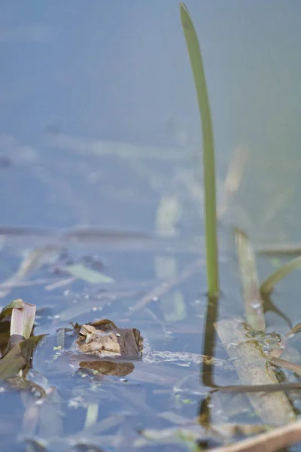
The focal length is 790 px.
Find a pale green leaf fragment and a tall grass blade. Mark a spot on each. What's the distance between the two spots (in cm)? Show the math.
Pale green leaf fragment: pixel (88, 274), depth ≈ 55.1 cm
Tall grass blade: pixel (207, 152), depth ≈ 46.5 cm
Difference in the image plane ≈ 10.9 cm
Depth difference = 55.1 - 46.5 = 8.6 cm
Distance = √(difference in the image plane² + depth difference²) = √(10.9² + 8.6²) = 13.9 cm
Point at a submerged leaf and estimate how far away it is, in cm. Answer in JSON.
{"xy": [250, 282], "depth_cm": 51.4}
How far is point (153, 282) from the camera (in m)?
0.540
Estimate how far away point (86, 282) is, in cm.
54.0
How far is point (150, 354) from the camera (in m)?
0.439
